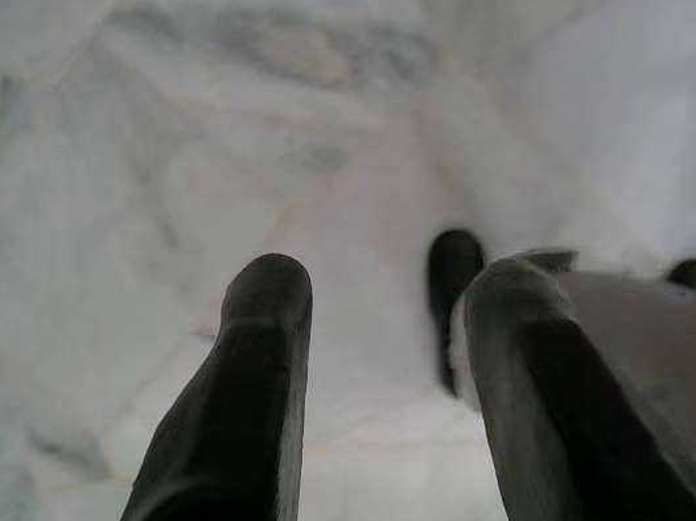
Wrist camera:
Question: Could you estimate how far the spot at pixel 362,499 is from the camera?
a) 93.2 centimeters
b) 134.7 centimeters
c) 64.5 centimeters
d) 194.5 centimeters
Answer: c) 64.5 centimeters

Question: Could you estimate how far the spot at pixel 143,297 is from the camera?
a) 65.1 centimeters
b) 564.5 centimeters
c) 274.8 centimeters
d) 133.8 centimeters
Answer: a) 65.1 centimeters

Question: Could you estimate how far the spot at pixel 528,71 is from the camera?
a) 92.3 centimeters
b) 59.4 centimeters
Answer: b) 59.4 centimeters

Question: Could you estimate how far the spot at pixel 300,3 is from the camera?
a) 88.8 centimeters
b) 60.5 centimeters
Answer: b) 60.5 centimeters

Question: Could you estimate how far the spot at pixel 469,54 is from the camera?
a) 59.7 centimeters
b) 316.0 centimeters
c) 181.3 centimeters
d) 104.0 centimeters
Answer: a) 59.7 centimeters

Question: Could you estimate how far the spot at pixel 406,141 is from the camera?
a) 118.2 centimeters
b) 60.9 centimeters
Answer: b) 60.9 centimeters

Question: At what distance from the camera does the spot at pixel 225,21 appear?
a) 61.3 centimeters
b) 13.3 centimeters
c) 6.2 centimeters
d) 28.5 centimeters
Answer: a) 61.3 centimeters

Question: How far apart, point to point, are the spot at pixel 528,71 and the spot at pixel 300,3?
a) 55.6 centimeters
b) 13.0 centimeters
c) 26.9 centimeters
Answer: c) 26.9 centimeters

